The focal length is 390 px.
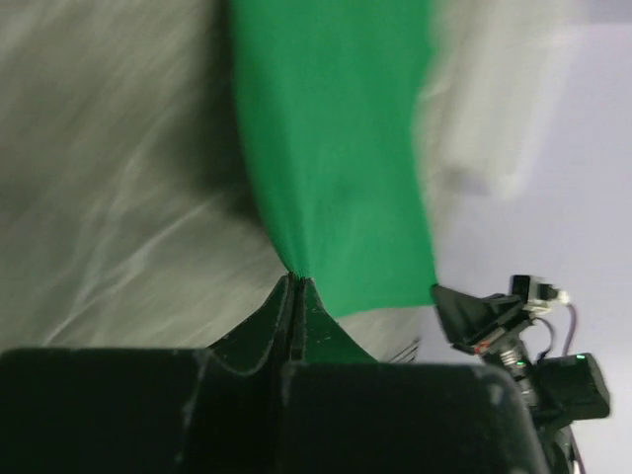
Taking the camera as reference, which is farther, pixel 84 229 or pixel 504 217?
pixel 504 217

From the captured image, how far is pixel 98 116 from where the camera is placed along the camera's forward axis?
214mm

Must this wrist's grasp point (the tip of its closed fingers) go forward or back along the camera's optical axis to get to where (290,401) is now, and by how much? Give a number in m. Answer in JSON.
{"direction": "back", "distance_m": 0.116}

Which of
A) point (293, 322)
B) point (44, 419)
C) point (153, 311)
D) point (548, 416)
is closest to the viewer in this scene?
point (44, 419)

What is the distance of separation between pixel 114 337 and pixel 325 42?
278 millimetres

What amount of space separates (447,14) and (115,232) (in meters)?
0.55

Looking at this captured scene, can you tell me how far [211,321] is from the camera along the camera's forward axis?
334 millimetres

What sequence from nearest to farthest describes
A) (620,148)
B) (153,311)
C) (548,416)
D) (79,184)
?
(79,184), (153,311), (548,416), (620,148)

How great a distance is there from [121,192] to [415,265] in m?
0.35

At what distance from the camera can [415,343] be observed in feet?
3.02

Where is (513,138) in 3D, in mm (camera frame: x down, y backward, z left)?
(-203, -771, -399)

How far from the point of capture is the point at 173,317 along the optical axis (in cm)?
29.8

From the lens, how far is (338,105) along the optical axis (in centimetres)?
34.6

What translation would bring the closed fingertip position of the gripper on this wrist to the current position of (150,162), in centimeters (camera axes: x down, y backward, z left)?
(-6.7, -9.8, 9.9)

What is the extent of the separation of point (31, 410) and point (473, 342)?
50.9 centimetres

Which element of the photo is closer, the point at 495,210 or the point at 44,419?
the point at 44,419

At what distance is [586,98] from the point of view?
0.72 meters

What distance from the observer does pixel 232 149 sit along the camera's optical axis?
0.30 metres

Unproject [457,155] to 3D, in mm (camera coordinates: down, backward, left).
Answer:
(-163, -746, -277)

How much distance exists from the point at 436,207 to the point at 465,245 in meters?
0.14

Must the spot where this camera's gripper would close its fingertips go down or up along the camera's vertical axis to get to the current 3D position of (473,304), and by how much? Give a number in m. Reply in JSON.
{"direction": "down", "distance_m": 0.067}

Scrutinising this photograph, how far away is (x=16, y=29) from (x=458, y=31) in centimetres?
60.9

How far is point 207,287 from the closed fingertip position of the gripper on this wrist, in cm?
18.9

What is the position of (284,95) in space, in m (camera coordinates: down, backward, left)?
(-0.113, -0.301, 0.023)

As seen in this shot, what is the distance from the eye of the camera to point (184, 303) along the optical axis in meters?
0.30

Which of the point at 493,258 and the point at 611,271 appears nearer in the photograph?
the point at 611,271

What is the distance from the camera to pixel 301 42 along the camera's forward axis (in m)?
0.30
